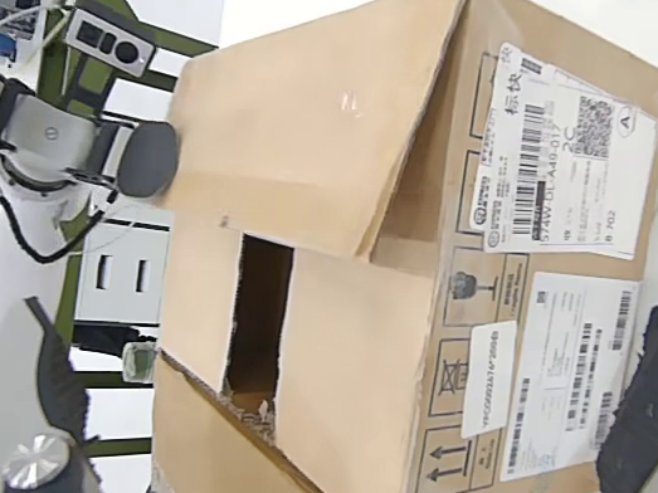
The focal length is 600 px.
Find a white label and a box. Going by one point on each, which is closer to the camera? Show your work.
White label: pixel (579, 320), depth ≈ 29.2 cm
Box: pixel (412, 195), depth ≈ 24.2 cm
Depths: 24.2 < 29.2
Answer: box
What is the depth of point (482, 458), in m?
0.268
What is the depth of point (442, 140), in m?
0.230
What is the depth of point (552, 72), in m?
0.252
